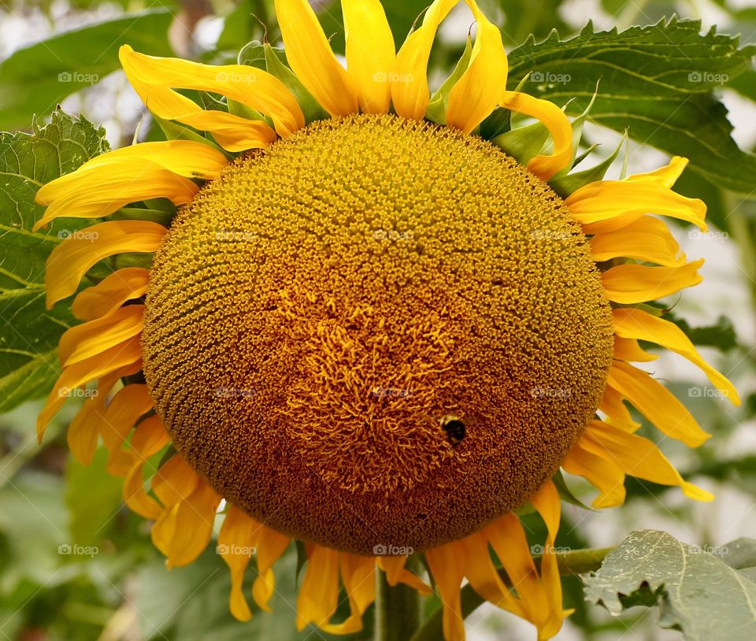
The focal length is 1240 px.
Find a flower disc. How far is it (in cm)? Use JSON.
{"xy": [376, 333], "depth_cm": 51.9}
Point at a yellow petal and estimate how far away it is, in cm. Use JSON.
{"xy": [130, 179], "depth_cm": 57.6}
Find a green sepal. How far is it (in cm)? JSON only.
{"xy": [447, 87], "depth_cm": 57.1}
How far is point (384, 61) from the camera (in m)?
0.565
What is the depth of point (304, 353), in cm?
52.7
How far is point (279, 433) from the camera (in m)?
0.537
